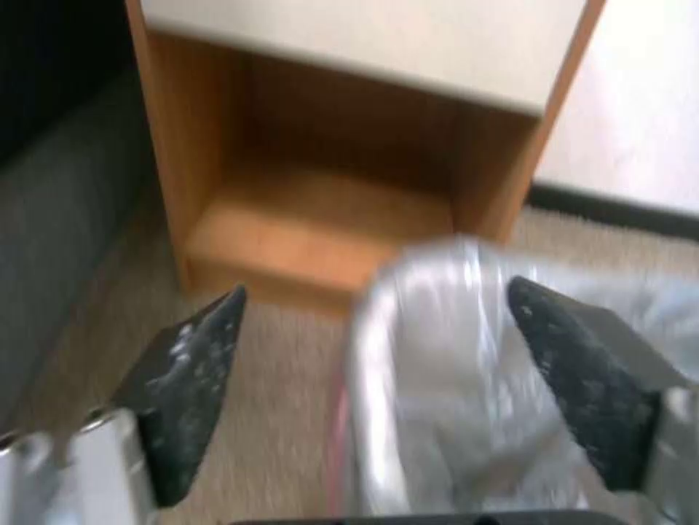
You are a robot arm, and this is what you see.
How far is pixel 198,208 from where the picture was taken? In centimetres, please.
47.4 cm.
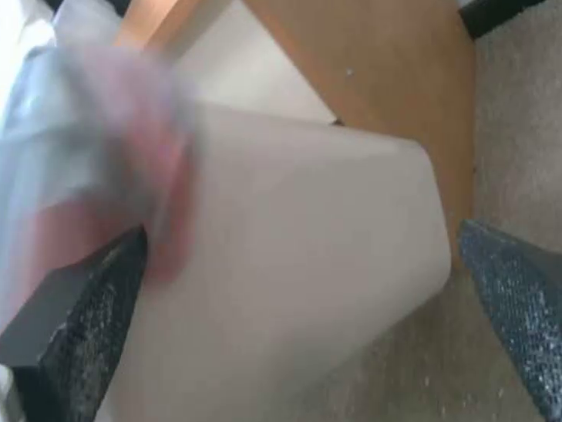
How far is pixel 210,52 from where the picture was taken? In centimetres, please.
35.1 cm.
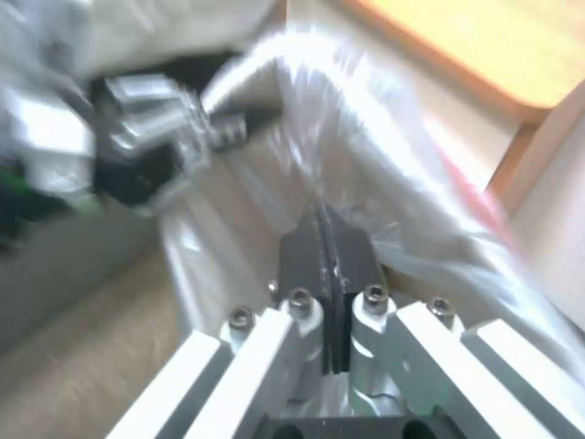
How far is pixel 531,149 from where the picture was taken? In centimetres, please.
29.3 cm.
